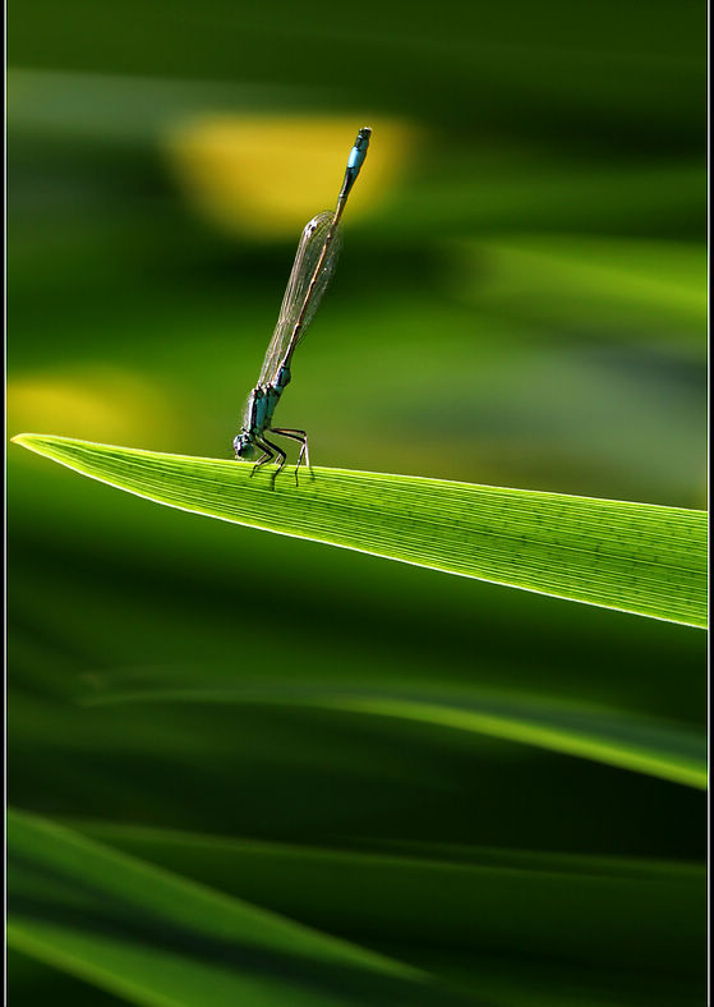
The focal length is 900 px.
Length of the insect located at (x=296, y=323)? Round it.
About 3 cm
